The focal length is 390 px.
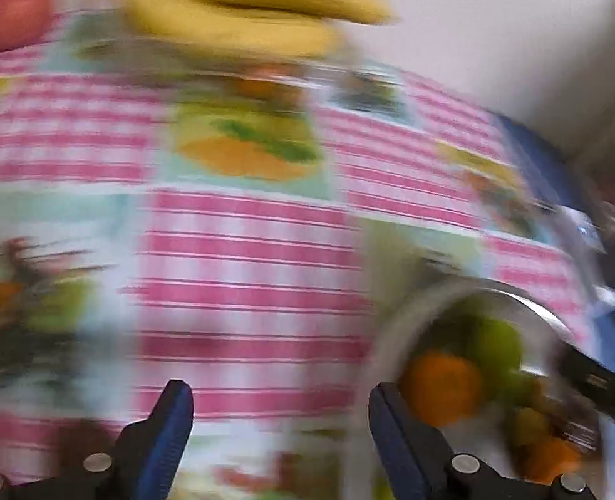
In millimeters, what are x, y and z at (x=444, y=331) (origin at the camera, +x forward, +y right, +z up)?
(214, 82, -47)

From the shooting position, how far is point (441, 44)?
393 millimetres

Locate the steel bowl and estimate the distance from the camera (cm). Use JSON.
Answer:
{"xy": [355, 479], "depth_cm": 13.3}

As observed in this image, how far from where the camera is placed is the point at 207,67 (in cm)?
23.2

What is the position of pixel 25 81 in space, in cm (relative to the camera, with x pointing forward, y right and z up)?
(21.6, -21.1, 13.7)

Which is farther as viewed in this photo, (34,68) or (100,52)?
(100,52)

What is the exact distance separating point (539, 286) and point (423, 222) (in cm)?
12.7

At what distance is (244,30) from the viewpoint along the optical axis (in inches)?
8.75

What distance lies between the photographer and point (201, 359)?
6.62 inches

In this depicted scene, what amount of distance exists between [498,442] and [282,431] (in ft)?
0.483

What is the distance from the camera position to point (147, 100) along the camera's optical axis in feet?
0.793

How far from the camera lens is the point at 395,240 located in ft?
0.799

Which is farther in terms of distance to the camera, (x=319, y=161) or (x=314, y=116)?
(x=314, y=116)

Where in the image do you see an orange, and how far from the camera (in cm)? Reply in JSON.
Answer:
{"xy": [443, 388], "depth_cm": 17.7}

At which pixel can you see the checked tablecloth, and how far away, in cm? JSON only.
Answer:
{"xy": [245, 247], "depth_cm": 20.2}

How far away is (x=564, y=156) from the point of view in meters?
0.541

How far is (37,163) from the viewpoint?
0.596 feet

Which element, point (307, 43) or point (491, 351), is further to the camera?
point (307, 43)

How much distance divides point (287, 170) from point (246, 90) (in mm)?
77

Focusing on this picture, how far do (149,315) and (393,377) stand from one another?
0.388ft
